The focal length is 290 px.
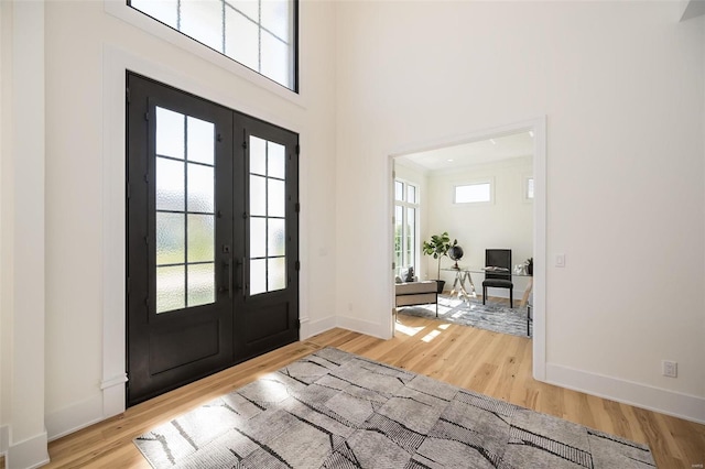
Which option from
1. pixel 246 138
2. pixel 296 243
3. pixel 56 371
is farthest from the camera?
pixel 296 243

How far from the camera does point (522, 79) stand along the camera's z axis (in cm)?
285

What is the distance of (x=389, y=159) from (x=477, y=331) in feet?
8.76

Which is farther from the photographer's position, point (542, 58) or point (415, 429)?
point (542, 58)

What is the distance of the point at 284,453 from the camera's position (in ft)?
5.84

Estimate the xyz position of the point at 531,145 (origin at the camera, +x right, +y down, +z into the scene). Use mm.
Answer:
(3447, -1708, 5648)

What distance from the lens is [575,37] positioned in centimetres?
259

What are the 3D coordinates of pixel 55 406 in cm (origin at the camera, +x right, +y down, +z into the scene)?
(-195, 113, 192)

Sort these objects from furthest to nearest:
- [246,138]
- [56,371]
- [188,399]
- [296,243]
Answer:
[296,243]
[246,138]
[188,399]
[56,371]

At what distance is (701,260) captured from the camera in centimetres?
213

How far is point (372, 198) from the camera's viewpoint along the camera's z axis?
12.7 ft

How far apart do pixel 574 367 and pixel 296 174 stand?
11.3 feet

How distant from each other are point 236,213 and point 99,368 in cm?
159

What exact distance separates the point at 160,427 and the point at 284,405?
838 millimetres

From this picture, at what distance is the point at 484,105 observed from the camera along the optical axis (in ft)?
10.1

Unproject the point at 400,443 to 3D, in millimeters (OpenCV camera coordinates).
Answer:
(305, 1327, 1865)

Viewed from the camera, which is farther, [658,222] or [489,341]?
[489,341]

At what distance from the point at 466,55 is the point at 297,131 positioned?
209 cm

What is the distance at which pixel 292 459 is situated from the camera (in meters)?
1.73

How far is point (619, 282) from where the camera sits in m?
2.41

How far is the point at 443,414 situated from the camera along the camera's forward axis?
7.11ft

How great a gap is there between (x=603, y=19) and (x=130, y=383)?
4845 millimetres

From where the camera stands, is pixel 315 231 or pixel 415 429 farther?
pixel 315 231
